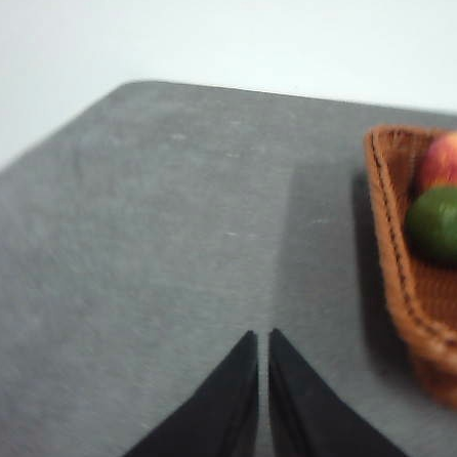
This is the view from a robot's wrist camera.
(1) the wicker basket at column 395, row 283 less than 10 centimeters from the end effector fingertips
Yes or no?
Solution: no
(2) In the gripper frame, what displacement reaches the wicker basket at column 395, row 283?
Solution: right by 6.7 centimeters / down by 3.9 centimeters / forward by 11.3 centimeters
